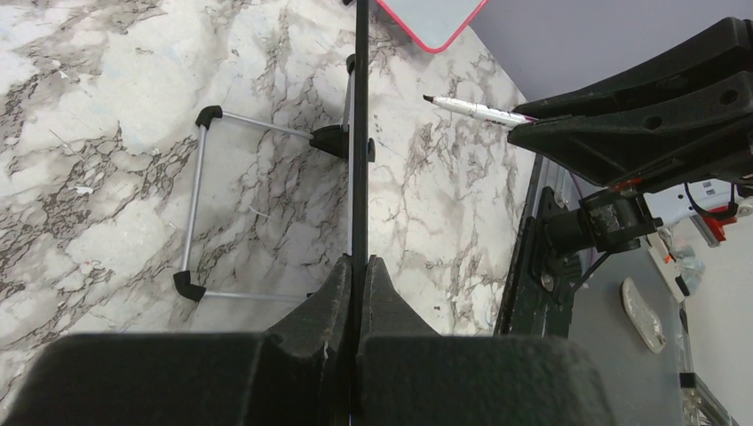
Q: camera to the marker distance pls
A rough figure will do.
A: 0.25 m
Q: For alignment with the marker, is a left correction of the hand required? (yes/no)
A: No
